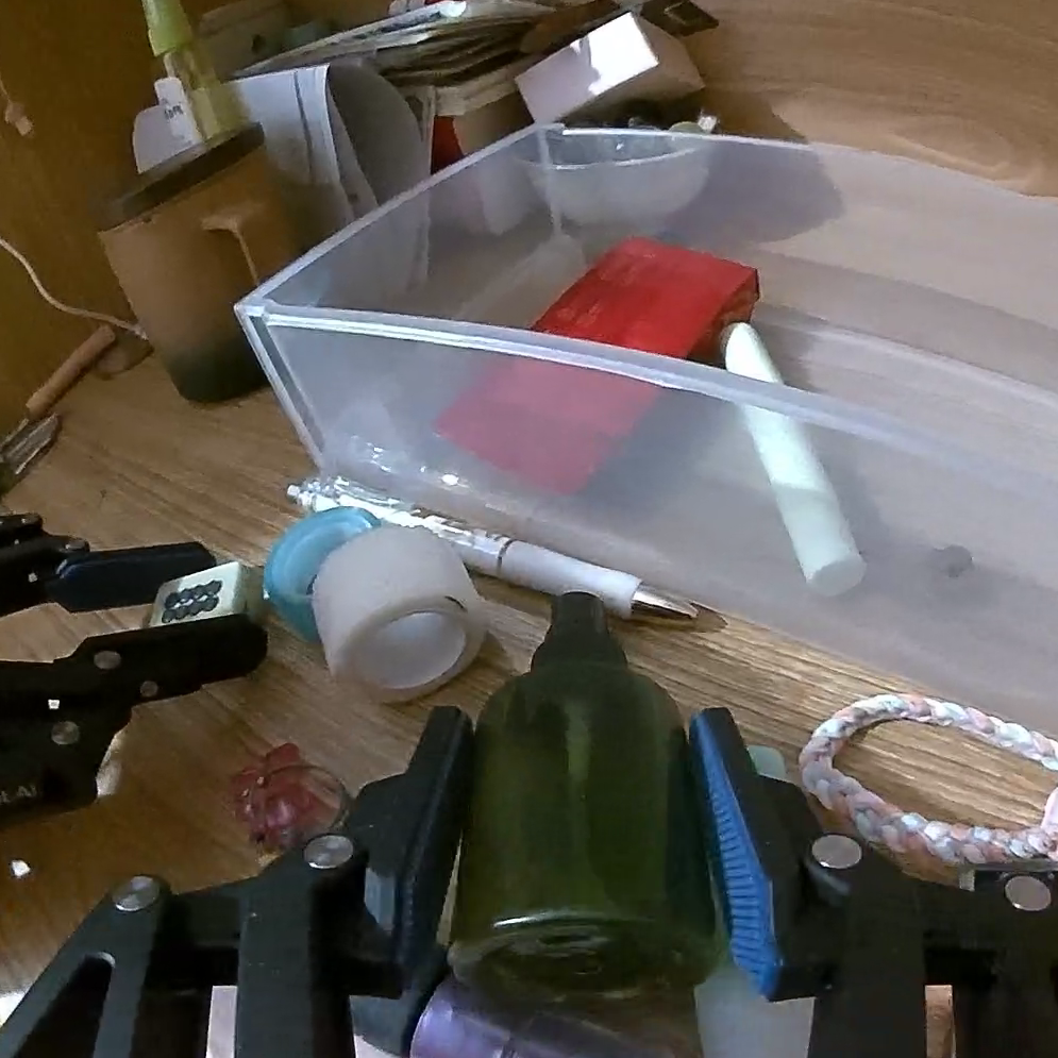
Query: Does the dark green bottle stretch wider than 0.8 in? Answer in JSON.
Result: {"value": true}
